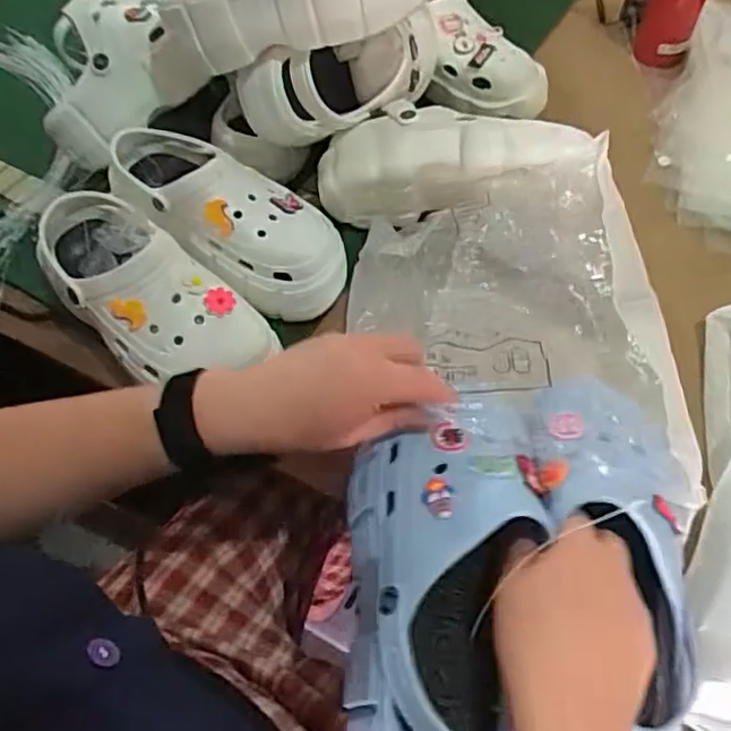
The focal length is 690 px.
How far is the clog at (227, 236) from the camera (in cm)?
64.3
